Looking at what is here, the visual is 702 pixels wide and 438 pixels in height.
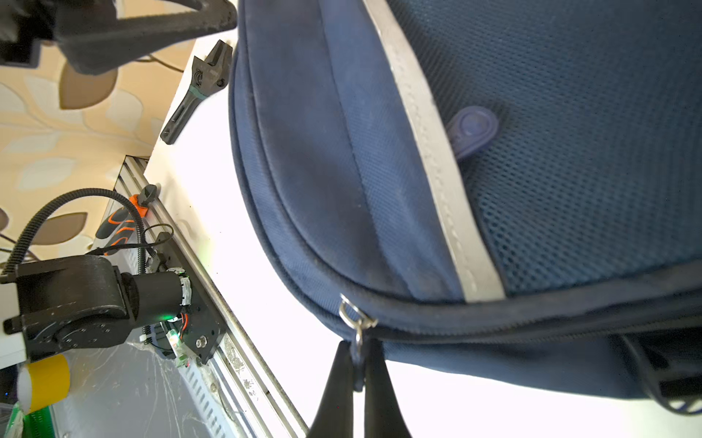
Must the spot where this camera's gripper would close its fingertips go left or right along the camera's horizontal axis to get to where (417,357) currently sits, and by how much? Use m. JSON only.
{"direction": "right", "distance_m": 0.023}

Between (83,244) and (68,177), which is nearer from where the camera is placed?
(68,177)

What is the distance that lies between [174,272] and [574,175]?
42.9cm

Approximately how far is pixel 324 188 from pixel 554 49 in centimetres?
7.4

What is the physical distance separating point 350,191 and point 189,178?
405 mm

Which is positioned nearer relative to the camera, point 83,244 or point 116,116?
point 116,116

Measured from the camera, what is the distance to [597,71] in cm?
6.4

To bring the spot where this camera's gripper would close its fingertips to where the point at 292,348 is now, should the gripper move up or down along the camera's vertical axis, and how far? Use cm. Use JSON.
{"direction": "down", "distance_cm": 8.9}

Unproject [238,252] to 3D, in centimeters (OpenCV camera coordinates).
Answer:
(-15.6, 4.8, 32.2)

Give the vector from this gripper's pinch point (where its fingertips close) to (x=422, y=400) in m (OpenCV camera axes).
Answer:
(0.055, 0.097, 0.112)

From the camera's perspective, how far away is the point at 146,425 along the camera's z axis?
1.238 feet

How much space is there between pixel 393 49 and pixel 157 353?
50.0 cm

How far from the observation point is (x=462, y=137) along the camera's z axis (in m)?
0.067

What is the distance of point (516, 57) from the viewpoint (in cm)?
7.0

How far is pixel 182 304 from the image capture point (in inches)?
13.07

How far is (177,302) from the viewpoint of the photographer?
327mm

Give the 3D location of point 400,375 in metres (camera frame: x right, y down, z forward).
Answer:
(0.037, 0.133, 0.216)

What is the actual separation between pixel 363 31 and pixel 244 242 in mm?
293

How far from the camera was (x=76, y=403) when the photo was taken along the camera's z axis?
1.620ft

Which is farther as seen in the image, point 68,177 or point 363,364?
point 68,177

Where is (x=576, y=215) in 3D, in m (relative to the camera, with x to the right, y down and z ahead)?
(0.051, 0.001, 0.058)

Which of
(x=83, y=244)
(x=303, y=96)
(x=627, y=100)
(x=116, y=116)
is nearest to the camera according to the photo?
(x=627, y=100)

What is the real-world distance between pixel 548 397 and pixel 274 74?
0.808 ft

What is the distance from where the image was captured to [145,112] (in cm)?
46.6

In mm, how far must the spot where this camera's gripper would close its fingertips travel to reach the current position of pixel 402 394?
159

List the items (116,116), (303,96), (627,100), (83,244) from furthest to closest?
(83,244)
(116,116)
(303,96)
(627,100)

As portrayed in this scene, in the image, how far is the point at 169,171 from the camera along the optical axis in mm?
413
